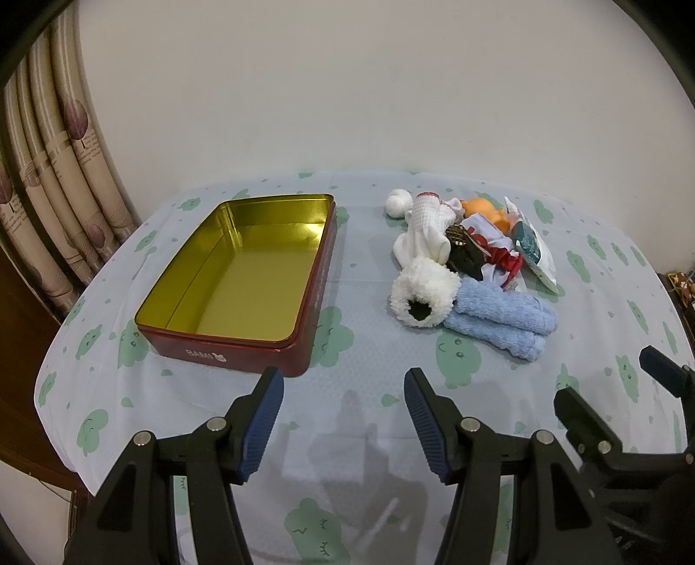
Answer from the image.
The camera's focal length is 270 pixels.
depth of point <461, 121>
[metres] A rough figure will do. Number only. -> 0.37
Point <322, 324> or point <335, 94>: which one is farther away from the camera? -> point <335, 94>
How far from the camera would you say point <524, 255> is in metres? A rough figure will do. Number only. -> 0.25
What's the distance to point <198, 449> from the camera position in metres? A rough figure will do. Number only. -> 0.06
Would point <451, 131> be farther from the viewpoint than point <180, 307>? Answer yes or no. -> Yes
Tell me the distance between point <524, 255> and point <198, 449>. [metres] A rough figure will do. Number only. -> 0.32
